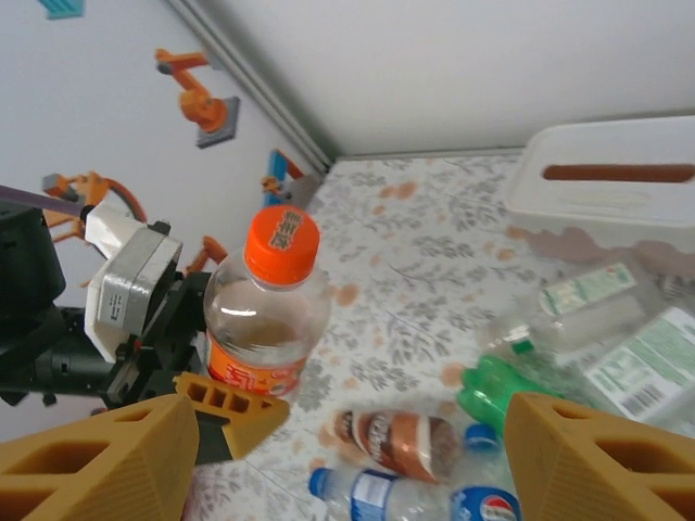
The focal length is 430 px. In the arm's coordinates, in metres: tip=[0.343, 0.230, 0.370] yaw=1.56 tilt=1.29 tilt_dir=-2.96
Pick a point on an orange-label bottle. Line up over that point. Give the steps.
Orange-label bottle: at (267, 315)
Going straight down, the gripper lands: below the image
Error right in the image ≈ -0.072 m
Error up in the image ≈ 0.080 m
Image right, in the arm's axes = (cos(yaw), sin(yaw)) = (cos(1.56), sin(1.56)) = (0.011, 1.000)
Image up, in the arm's axes = (-sin(yaw), cos(yaw)) = (-1.000, 0.011)
Move = error right · image right + error up · image up = -0.072 · (0.011, 1.000) + 0.080 · (-1.000, 0.011) = (-0.081, -0.071) m
Target = tip + move = (0.343, 0.230) + (-0.081, -0.071) = (0.262, 0.159) m
Length of the move = √((-0.081)² + (-0.071)²) = 0.108 m
Lined up to begin with (within 0.02 m)? 0.108 ≥ 0.02, so no
